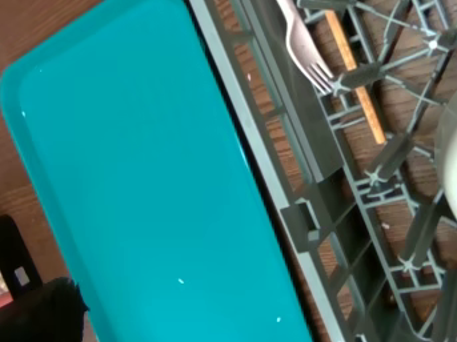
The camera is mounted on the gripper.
**How big is the sideways gap from the hand to the fork, and which way? (Unit: cm) Tell me briefly.**
1.2cm to the right, roughly.

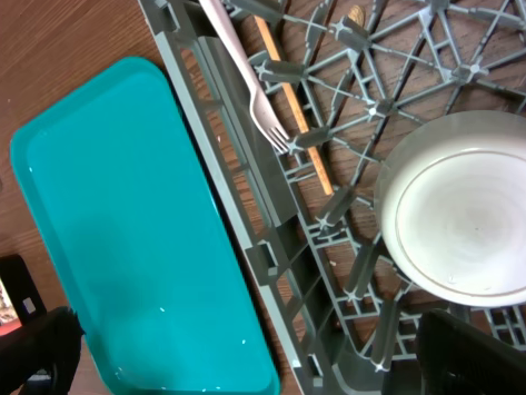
**How big is the sideways gap from the hand to the small white bowl located at 485,209, and which way? (Unit: cm) Tell me briefly.**
12.3cm to the right, roughly.

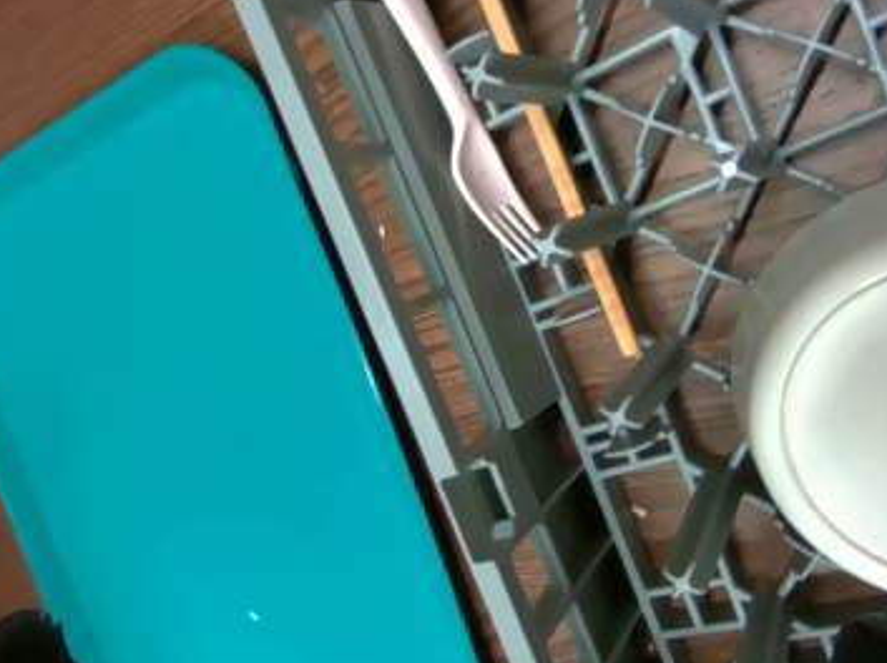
**How big is the sideways gap from the hand to the fork, and which way? (Unit: cm) Tell me briefly.**
1.1cm to the right, roughly.

